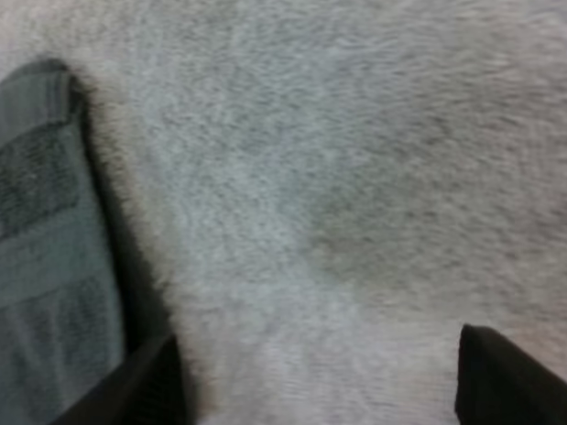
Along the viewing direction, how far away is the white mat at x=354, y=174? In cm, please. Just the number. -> 14.6
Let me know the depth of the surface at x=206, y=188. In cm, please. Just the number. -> 17.4
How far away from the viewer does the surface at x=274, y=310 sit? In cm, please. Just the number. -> 17.1
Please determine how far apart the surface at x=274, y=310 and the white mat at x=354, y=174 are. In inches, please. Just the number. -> 2.0
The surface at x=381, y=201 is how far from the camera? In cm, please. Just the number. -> 14.4
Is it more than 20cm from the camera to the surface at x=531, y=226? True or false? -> false
